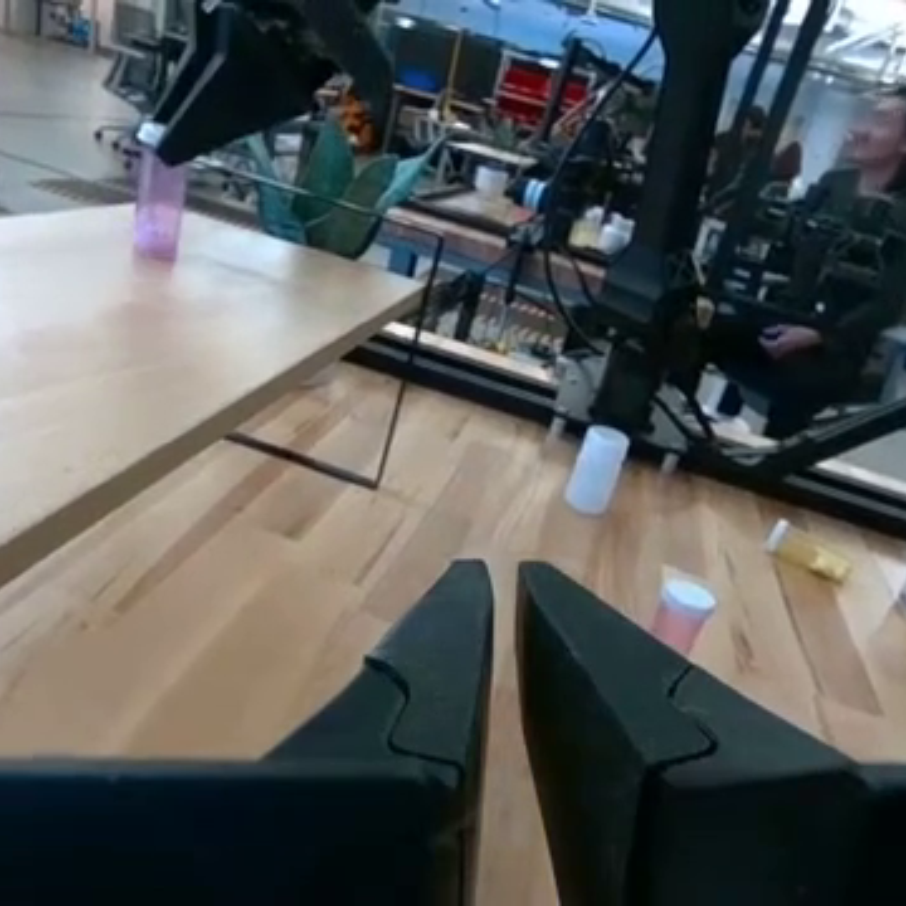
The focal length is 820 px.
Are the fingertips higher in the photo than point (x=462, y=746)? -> yes
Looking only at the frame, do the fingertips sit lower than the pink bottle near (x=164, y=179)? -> yes
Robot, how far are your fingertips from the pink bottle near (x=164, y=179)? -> 0.350 metres
